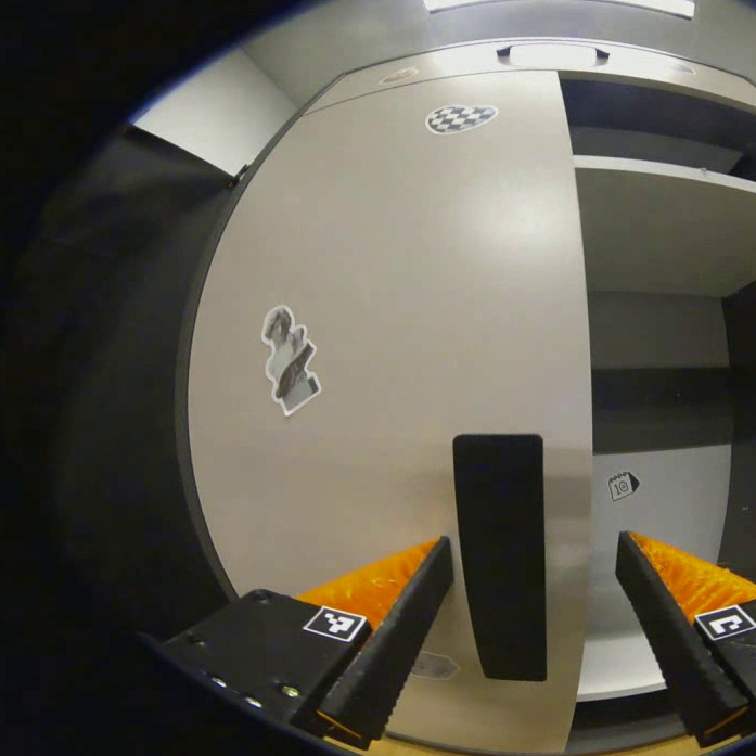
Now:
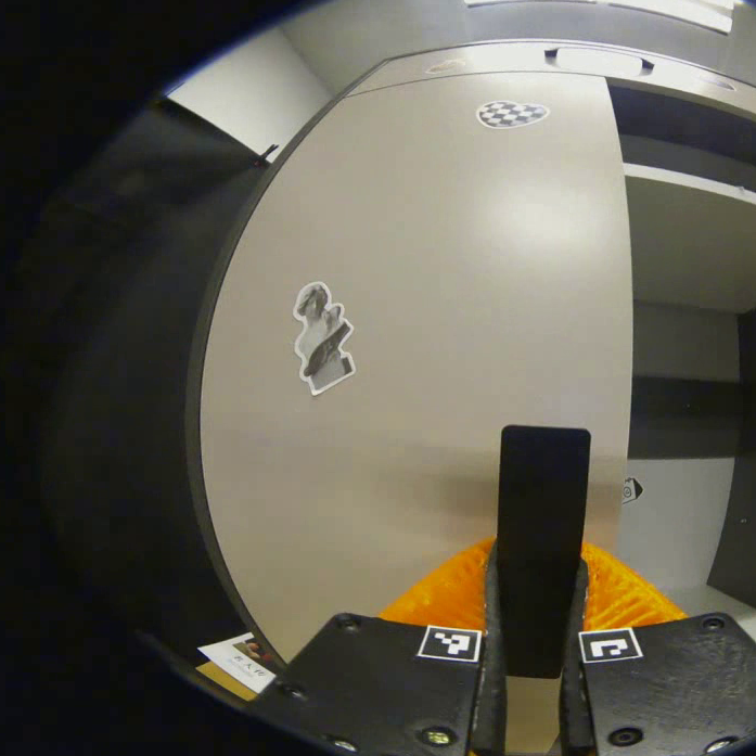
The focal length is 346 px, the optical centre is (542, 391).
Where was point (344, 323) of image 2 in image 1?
[307, 344]
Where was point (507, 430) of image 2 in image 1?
[458, 439]
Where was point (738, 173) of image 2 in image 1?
[703, 155]
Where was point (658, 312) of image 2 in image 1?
[640, 303]
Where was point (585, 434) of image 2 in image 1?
[536, 438]
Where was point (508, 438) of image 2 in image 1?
[459, 447]
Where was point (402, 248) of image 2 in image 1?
[360, 264]
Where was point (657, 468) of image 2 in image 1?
[653, 460]
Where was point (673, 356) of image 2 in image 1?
[656, 346]
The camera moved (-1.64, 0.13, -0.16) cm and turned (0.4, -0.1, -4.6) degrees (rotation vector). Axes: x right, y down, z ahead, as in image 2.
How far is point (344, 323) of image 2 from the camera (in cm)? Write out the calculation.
Match in image 1: (307, 344)
Lens distortion: too large to triangulate
Estimated depth ~ 14.7 cm
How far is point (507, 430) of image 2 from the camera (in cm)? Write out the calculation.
Match in image 1: (458, 439)
Lens distortion: small
Without the rotation = (458, 439) rotated by (-0.4, 0.1, 4.6) degrees = (455, 435)
Shift in x = 455 - 507 = -52 px
Pixels from centre = 455 - 542 = -87 px
Depth = (focal length * move right - pixels from centre * move ahead) / shift = (346 * (-1.64) - (-87) * (-0.16)) / (-52) = (-567.44 - 13.92) / (-52) = -581.36 / (-52) = 11.2 cm
